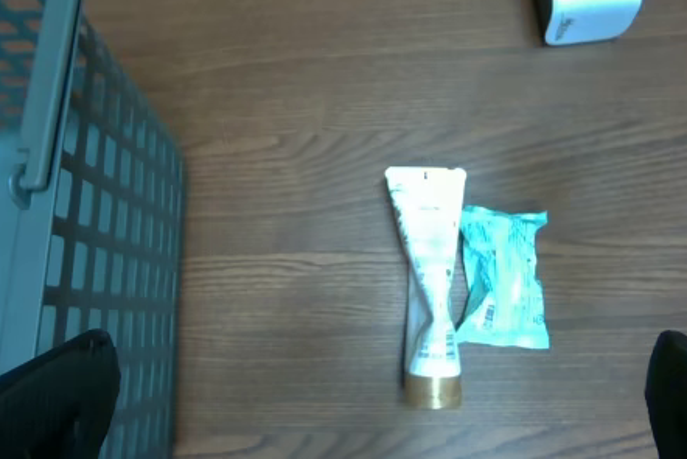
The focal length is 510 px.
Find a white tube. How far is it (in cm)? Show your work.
Position in the image: (425, 187)
Edge pixels: (425, 168), (425, 406)
Size in the image = 406 − 168 = 238 px
Real size ≈ 20.8 cm
Distance from the camera = focal length × real size / size in the image = 510 × 20.8 / 238 = 44.6 cm
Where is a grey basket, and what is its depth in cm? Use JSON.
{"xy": [31, 185], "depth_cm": 22.6}
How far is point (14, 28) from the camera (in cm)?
36.4
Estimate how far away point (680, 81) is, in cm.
52.4
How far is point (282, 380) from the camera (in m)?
0.46
